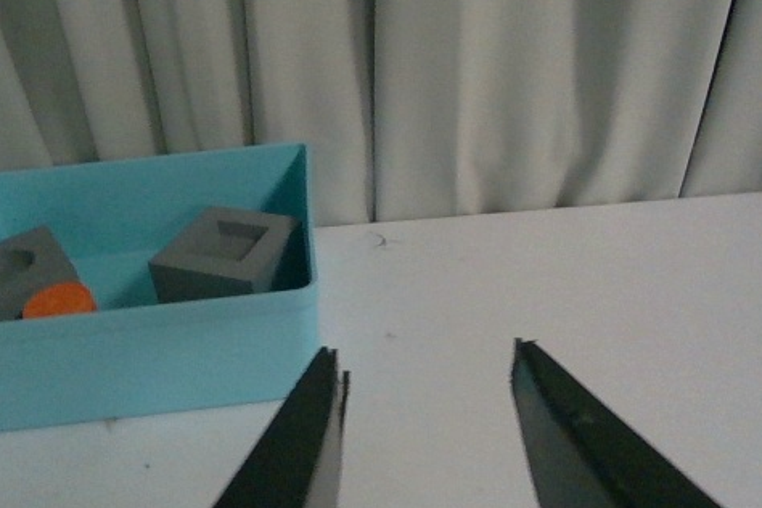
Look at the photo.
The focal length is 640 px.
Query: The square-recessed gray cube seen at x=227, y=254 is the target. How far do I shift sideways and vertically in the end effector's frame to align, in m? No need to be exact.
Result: It's 0.10 m to the left and 0.21 m down.
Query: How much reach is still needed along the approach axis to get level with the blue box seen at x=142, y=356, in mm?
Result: The blue box seen at x=142, y=356 is 245 mm ahead.
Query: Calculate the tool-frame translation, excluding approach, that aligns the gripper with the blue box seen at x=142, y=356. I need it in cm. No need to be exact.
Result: To line the gripper up with the blue box seen at x=142, y=356 in its own frame, it should move 15 cm to the left and 22 cm down.
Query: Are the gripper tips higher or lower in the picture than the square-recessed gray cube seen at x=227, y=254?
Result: In the picture, the gripper tips appear lower than the square-recessed gray cube seen at x=227, y=254.
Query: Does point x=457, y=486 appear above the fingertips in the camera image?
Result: No.
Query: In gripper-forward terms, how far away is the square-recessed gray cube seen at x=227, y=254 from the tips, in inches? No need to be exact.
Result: The square-recessed gray cube seen at x=227, y=254: 14 in.
